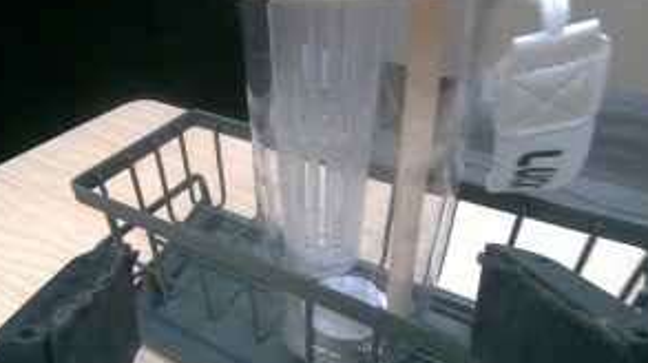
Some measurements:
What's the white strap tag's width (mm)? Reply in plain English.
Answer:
It's about 28 mm across.
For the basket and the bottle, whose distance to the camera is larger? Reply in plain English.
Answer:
The basket is farther.
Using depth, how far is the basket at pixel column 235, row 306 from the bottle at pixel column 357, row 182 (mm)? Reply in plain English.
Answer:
Best guess: 137 mm.
